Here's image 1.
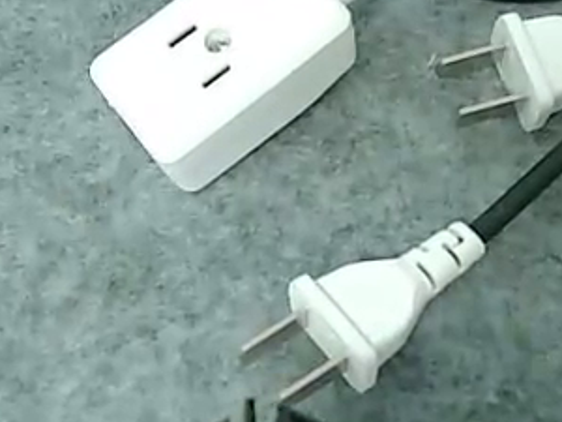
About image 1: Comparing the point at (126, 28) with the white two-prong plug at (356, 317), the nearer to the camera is the white two-prong plug at (356, 317).
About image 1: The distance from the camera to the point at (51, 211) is 6.4 inches.
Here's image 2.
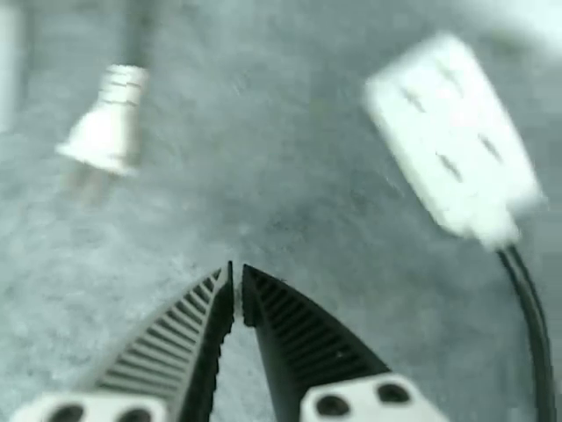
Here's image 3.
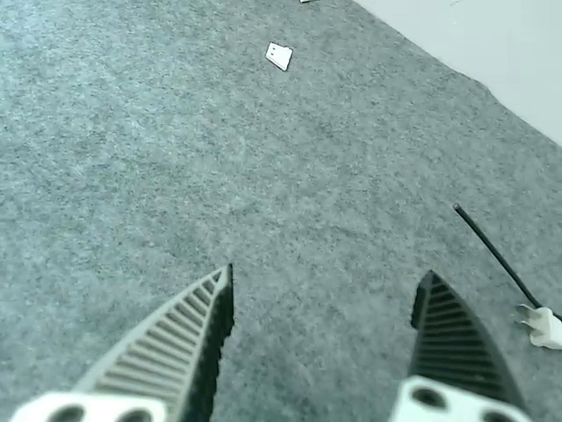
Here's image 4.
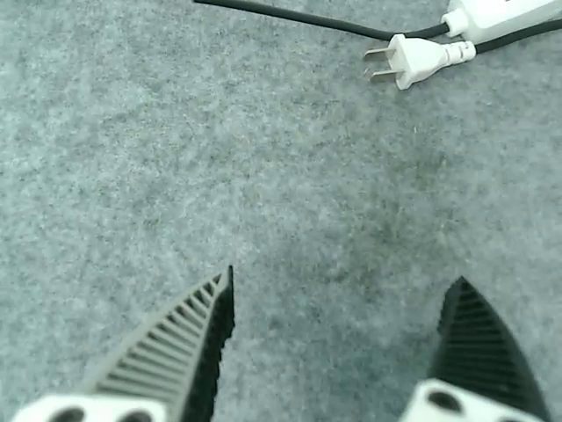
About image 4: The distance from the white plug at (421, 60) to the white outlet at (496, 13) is 1.4 inches.
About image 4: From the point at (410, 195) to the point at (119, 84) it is 4.9 inches.
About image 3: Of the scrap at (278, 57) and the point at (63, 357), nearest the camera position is the point at (63, 357).
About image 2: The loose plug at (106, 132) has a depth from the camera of 5.0 inches.
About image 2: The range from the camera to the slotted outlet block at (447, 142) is 4.3 inches.
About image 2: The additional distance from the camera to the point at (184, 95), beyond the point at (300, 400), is 2.2 inches.
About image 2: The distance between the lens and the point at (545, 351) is 4.8 inches.
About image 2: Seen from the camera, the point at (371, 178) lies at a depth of 5.0 inches.
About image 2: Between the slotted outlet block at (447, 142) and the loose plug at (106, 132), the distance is 4.0 inches.
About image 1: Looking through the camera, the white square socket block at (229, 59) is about 6.0 inches away.
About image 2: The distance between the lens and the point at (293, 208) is 5.1 inches.
